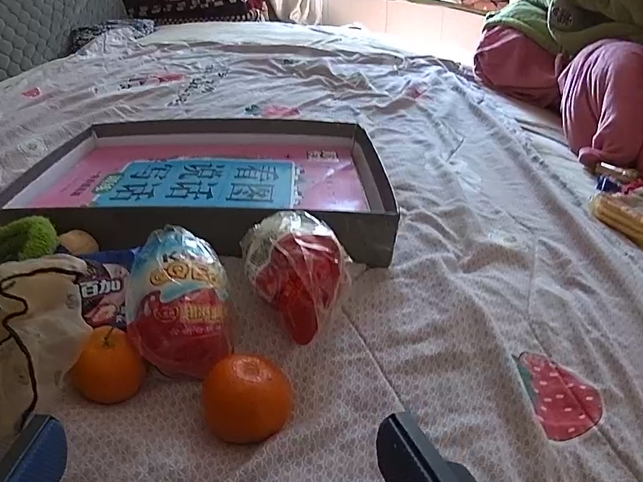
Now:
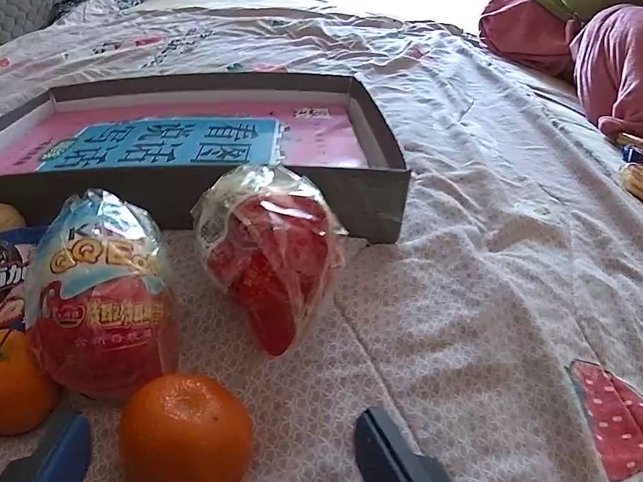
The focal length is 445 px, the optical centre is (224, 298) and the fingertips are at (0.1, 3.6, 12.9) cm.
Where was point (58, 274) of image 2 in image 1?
[157, 285]
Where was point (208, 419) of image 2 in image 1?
[265, 381]
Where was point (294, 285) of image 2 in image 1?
[317, 296]
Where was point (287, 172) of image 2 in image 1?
[310, 216]
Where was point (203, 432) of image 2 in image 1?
[263, 388]
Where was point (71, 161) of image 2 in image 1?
[124, 195]
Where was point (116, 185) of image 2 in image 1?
[178, 220]
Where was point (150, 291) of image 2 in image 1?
[220, 299]
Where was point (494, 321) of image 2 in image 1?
[459, 323]
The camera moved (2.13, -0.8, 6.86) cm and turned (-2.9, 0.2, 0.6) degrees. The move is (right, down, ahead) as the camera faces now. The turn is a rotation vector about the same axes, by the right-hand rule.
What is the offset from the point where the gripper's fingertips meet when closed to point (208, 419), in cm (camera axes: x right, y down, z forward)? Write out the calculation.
In image 1: (265, 381)
Lens distortion: small
Without the rotation = (265, 381) rotated by (2.9, -0.2, -0.6) degrees = (264, 357)
Disparity in y = 357 - 419 = -62 px
Pixels from centre = 357 - 298 = 59 px
Depth = (focal length * move down - pixels from centre * move ahead) / disparity = (445 * (-0.8) - 59 * 6.86) / (-62) = (-356 - 404.74) / (-62) = -760.74 / (-62) = 12.3 cm
Right of the camera = (x - centre x) * depth / focal length = (208 - 224) * 12.3 / 445 = -0.4 cm
Down from the camera = (y - centre y) * depth / focal length = (419 - 298) * 12.3 / 445 = 3.3 cm
From the fingertips = (right, down, depth) - fingertips = (-0.4, 3.3, 12.3) - (0.1, 3.6, 12.9) = (-0.5, -0.3, -0.6) cm
If I closed now, would that point be between the fingertips? yes
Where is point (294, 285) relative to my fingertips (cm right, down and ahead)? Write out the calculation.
In image 1: (317, 296)
Lens distortion: too large to triangulate
Depth by eye ~ 14.1 cm
Right of the camera = (x - centre x) * depth / focal length = (294 - 224) * 14.1 / 445 = 2.2 cm
Down from the camera = (y - centre y) * depth / focal length = (285 - 298) * 14.1 / 445 = -0.4 cm
From the fingertips = (right, down, depth) - fingertips = (2.2, -0.4, 14.1) - (0.1, 3.6, 12.9) = (2.1, -4.0, 1.2) cm
If I closed now, would that point be between the fingertips? no
